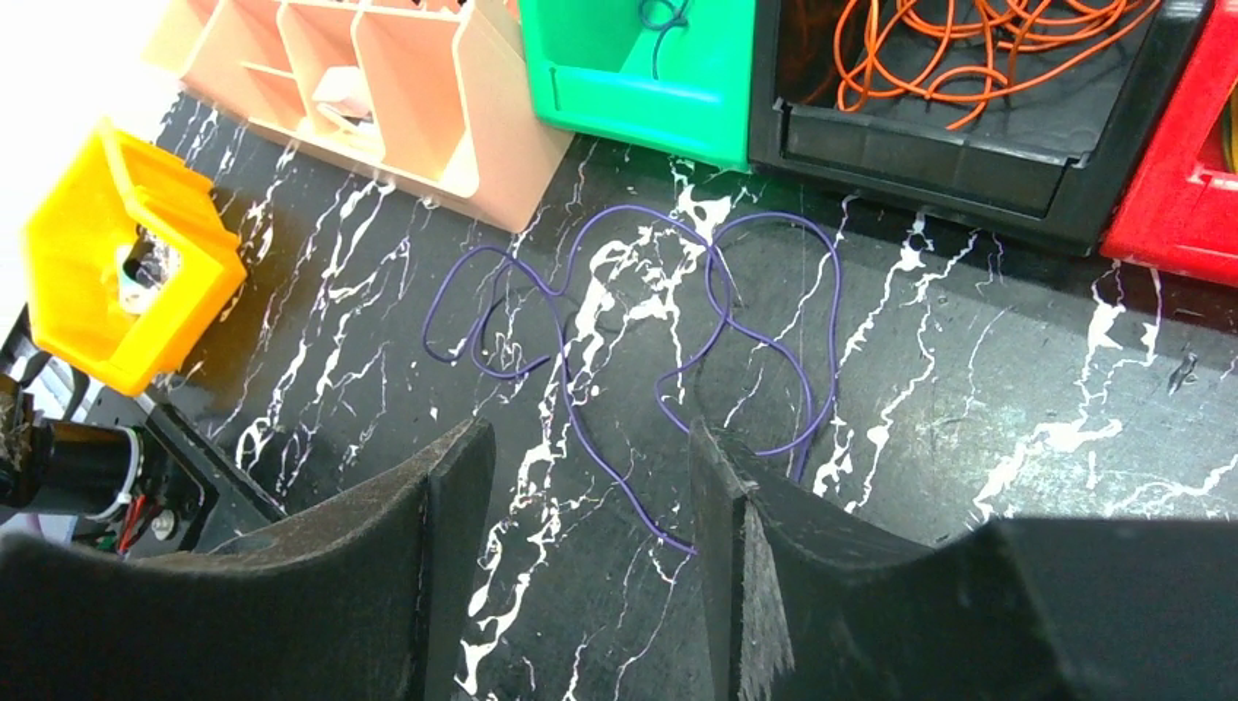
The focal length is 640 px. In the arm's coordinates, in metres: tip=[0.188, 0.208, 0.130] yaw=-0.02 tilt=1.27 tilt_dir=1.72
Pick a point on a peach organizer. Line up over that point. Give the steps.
Peach organizer: pixel (269, 57)
Going straight down, the gripper lands at: (746, 493)
Error right in the image ≈ -0.288 m
Error up in the image ≈ 0.308 m
Image right, in the arm's axes = (cos(yaw), sin(yaw)) = (cos(-0.02), sin(-0.02)) = (1.000, -0.020)
Image up, in the arm's axes = (-sin(yaw), cos(yaw)) = (0.020, 1.000)
Move = error right × image right + error up × image up = -0.288 × (1.000, -0.020) + 0.308 × (0.020, 1.000) = (-0.282, 0.314) m
New position = tip + move = (0.188, 0.208) + (-0.282, 0.314) = (-0.094, 0.522) m
Distance to move = √((-0.282)² + 0.314²) = 0.422 m
Already lined up (within 0.02 m)? 0.422 ≥ 0.02, so no
